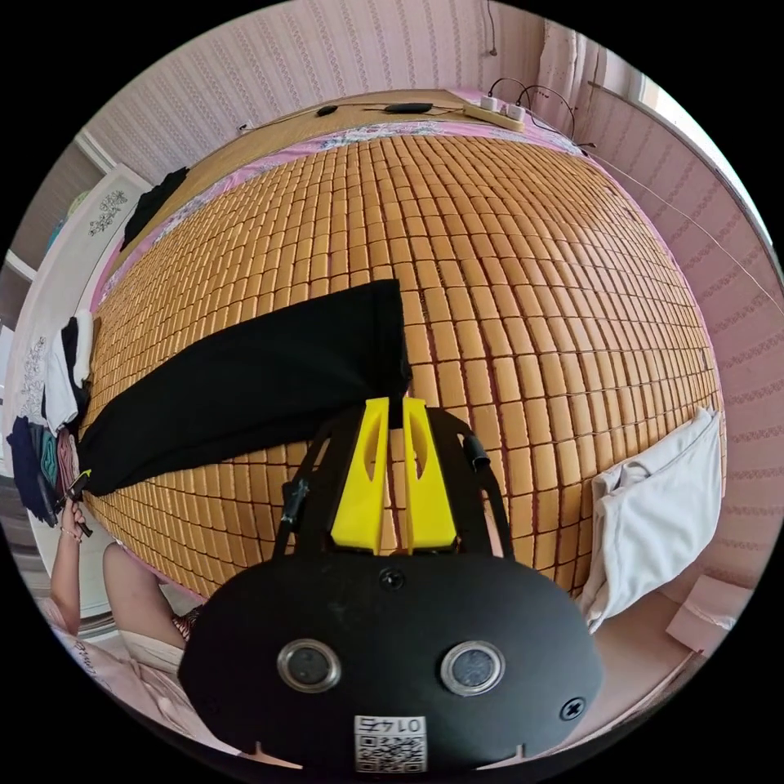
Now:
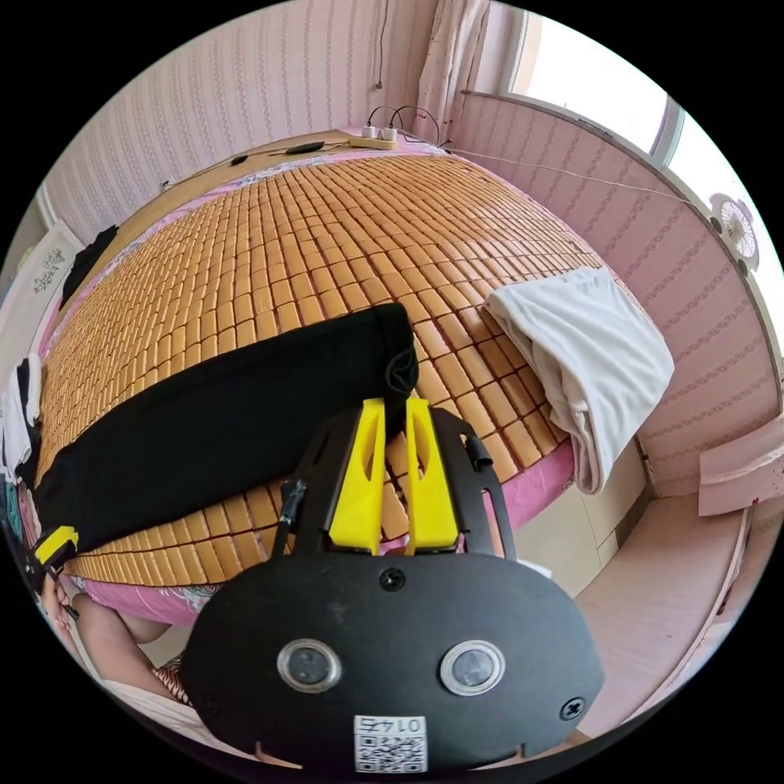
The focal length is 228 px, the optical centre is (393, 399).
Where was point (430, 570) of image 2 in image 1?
on the gripper
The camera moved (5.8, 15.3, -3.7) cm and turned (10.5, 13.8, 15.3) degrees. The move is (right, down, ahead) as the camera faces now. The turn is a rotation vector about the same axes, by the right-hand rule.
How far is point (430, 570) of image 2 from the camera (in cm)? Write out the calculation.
Match in image 1: it moves with the camera, so can't triangulate
Depth by eye ≈ 4.5 cm
